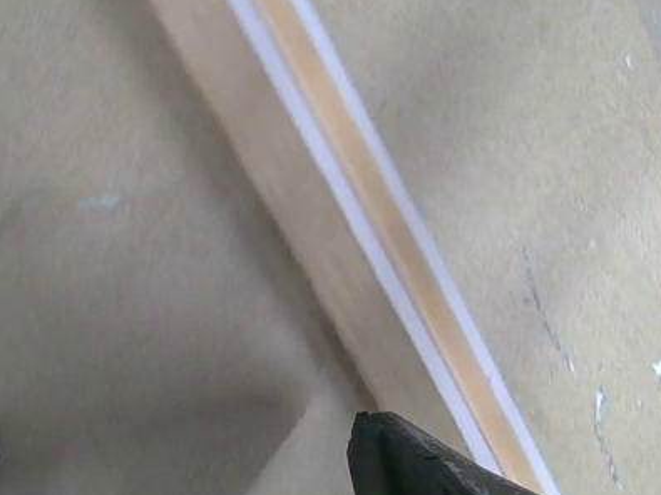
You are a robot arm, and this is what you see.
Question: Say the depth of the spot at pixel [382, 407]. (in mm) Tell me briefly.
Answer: The camera is separated from the spot at pixel [382, 407] by 175 mm.

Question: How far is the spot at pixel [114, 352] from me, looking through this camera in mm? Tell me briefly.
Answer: From where the picture was taken, the spot at pixel [114, 352] is about 148 mm away.

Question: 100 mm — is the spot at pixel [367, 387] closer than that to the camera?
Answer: No.

